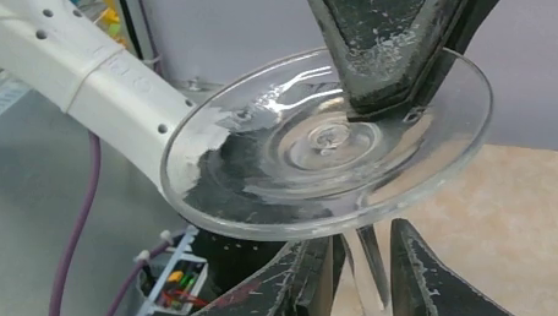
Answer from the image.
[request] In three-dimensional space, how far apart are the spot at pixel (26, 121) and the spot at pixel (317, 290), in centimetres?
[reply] approx. 72.5 cm
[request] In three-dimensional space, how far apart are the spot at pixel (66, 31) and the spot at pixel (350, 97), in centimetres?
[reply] approx. 34.6 cm
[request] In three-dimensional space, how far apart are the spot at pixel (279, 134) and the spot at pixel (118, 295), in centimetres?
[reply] approx. 44.2 cm
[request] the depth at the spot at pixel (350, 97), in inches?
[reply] approx. 4.3 in
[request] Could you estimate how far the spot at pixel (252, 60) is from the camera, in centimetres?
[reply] approx. 74.0 cm
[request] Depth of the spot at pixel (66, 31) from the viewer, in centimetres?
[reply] approx. 40.6 cm
